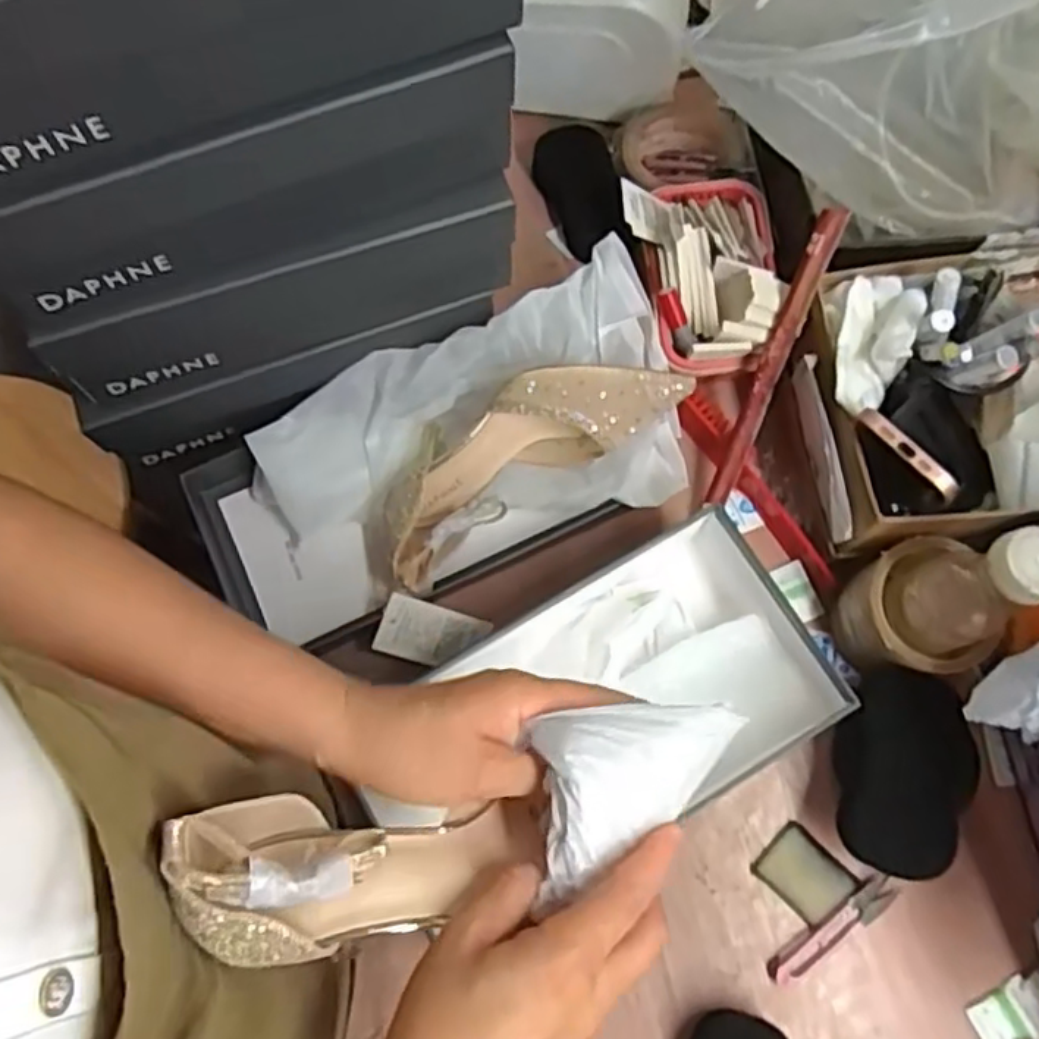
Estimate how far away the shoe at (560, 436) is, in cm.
63.1
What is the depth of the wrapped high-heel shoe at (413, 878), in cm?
37.5
